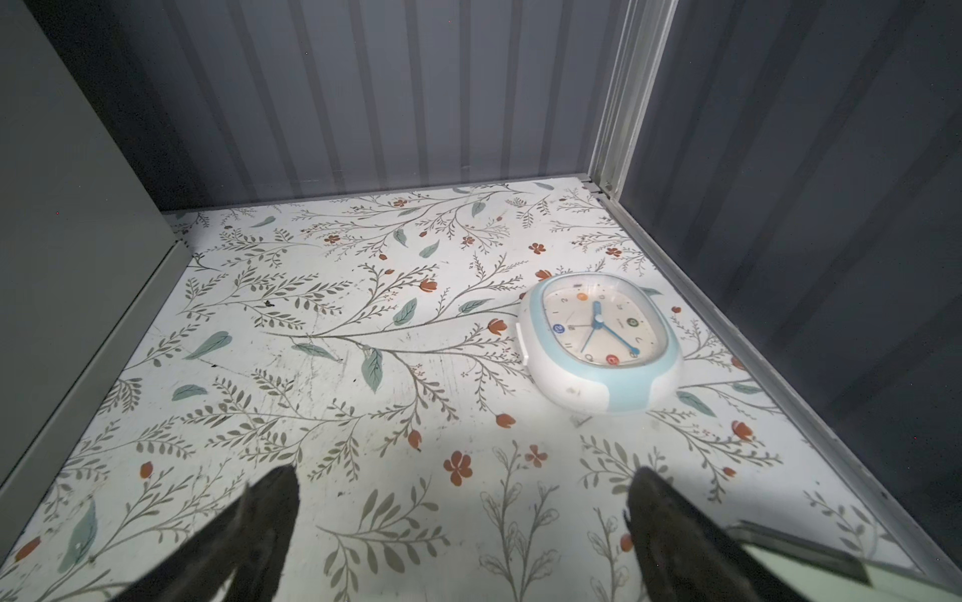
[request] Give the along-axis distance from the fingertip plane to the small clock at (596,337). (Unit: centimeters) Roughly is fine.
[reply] Around 12 cm to go.
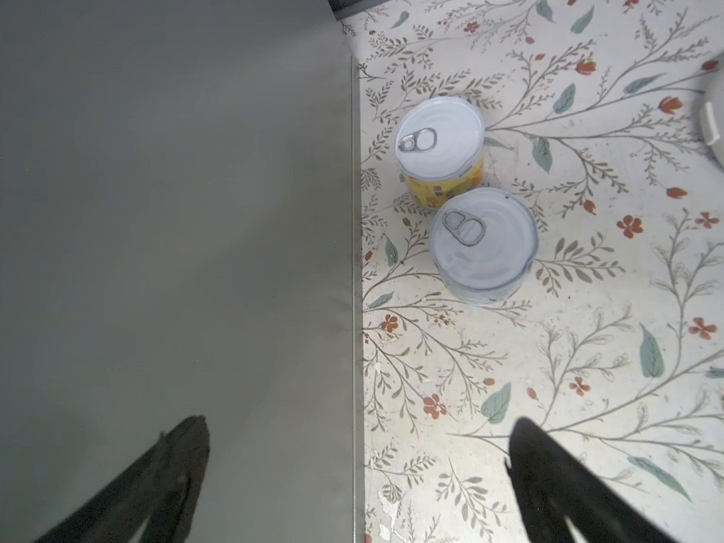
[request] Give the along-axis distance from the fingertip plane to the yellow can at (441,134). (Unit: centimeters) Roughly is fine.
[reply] Around 22 cm to go.
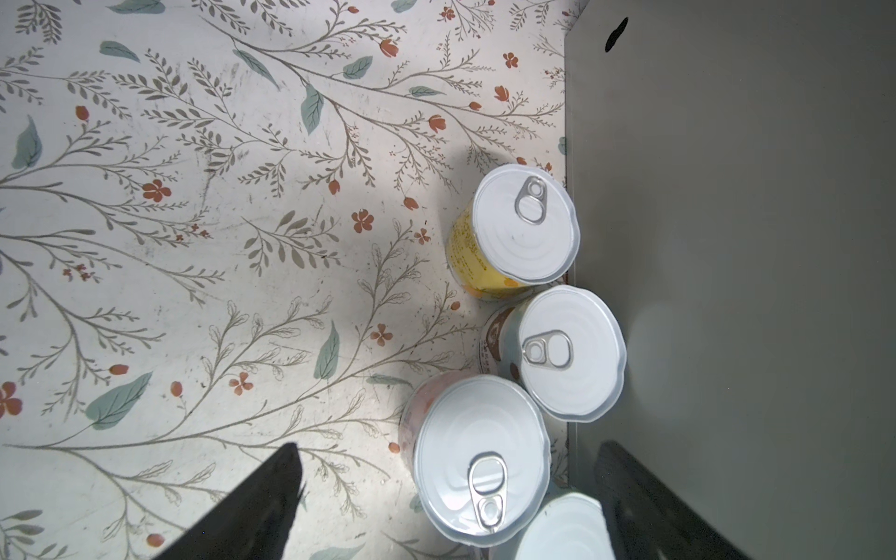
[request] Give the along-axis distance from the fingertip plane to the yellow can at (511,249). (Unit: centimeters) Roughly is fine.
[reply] Around 12 cm to go.
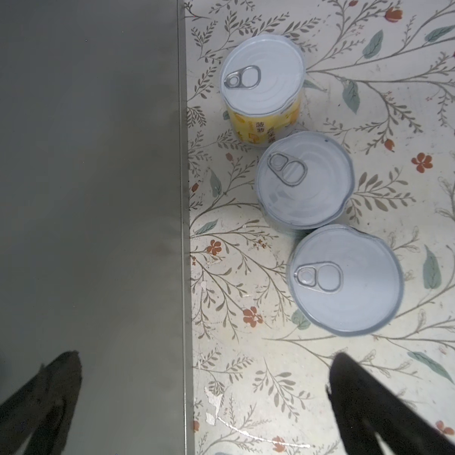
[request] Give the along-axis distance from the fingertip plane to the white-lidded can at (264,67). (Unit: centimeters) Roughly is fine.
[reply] Around 20 cm to go.
